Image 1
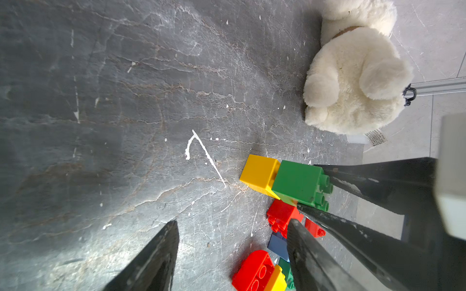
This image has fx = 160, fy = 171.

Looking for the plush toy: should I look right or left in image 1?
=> right
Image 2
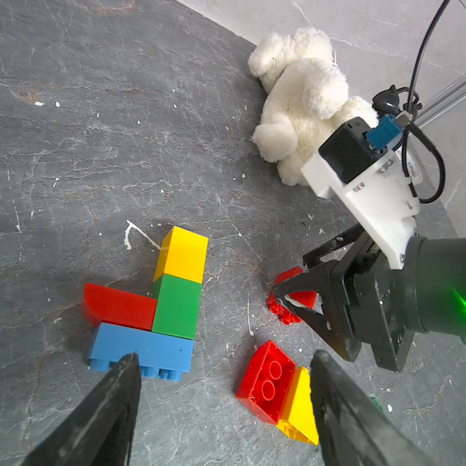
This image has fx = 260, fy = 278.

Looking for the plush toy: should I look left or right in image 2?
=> right
